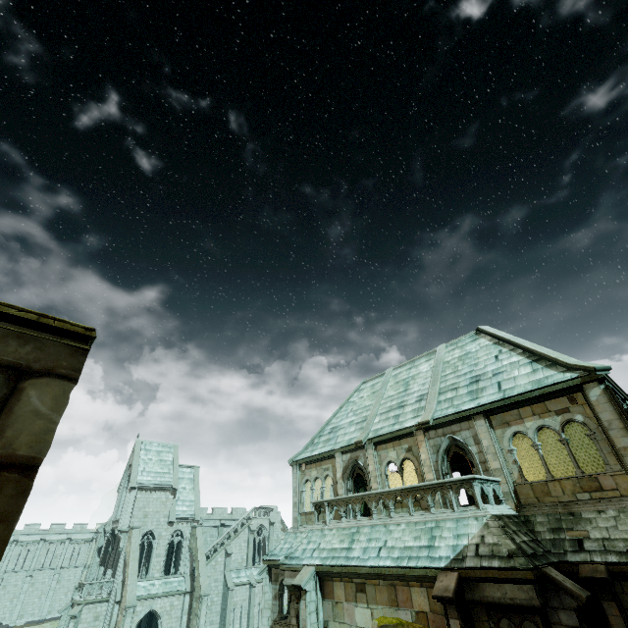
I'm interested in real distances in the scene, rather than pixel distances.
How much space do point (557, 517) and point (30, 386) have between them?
50.0 ft

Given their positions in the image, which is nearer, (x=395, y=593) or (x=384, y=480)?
(x=395, y=593)

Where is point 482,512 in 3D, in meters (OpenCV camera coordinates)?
(5.86, 6.92, 10.93)

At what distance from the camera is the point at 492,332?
60.0 ft

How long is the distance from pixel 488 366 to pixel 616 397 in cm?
553

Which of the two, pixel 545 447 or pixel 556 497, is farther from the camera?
pixel 545 447

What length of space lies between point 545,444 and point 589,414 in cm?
1386

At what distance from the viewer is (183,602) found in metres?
33.2

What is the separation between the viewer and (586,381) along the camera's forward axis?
11.8 meters

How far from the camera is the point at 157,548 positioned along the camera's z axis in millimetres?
34750

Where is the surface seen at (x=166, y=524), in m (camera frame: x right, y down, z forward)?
(-17.06, 24.32, 36.28)

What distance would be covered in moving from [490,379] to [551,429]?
11.7 ft

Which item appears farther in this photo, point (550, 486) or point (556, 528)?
point (550, 486)

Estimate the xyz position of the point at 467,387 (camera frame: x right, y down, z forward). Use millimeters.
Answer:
(7947, 3783, 16250)

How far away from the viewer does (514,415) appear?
13375mm

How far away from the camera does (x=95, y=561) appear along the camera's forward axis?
38.3 m

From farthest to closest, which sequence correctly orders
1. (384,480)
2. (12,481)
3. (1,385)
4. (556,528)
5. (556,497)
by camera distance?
(384,480) > (556,497) > (556,528) > (1,385) > (12,481)

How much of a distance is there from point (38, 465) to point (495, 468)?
51.5 ft

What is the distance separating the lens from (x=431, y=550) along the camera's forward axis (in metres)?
11.0

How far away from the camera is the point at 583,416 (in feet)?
38.3

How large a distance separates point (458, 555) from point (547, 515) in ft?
12.5

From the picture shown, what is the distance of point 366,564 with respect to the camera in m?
12.2

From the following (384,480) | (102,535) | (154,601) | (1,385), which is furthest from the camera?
(102,535)
